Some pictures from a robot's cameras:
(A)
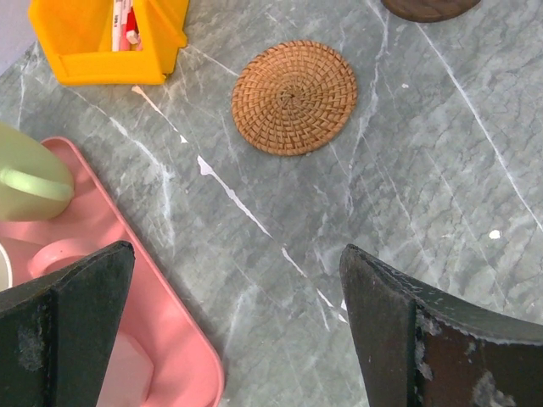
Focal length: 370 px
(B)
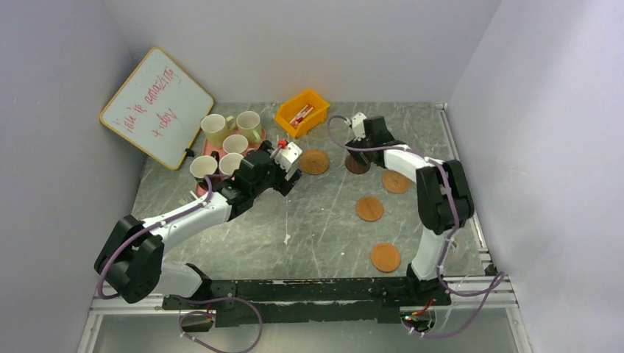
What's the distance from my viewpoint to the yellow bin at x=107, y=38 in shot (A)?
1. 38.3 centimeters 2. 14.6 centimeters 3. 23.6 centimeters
1
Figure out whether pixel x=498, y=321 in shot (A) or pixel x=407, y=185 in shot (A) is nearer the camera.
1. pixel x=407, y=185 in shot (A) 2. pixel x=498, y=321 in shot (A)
2
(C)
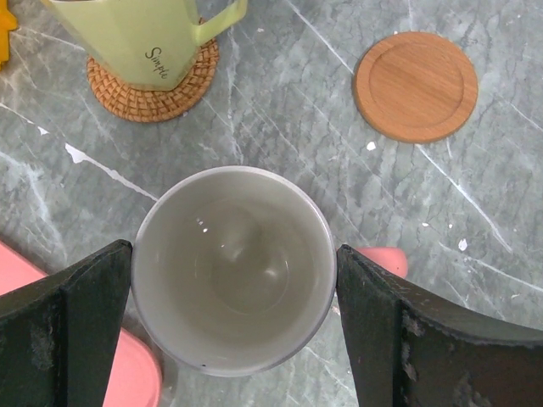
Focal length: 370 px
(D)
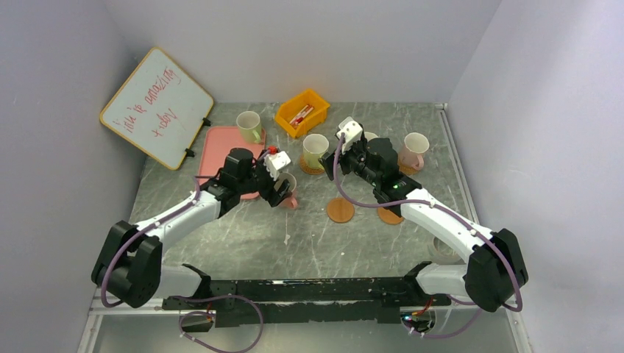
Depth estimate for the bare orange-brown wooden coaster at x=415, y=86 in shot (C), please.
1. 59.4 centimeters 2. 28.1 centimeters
2
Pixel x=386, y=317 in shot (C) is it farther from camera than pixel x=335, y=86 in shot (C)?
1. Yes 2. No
2
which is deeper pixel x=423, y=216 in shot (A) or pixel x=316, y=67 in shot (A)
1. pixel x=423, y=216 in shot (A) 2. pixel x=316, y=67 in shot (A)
2
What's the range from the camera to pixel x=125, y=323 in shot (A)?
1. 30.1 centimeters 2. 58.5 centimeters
1
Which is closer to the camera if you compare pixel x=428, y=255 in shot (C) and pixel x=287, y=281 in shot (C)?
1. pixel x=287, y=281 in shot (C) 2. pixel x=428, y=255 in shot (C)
1
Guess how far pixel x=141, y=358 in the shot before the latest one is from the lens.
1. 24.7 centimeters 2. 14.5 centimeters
1
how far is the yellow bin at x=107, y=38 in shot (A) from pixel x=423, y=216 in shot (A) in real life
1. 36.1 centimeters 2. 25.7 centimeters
1
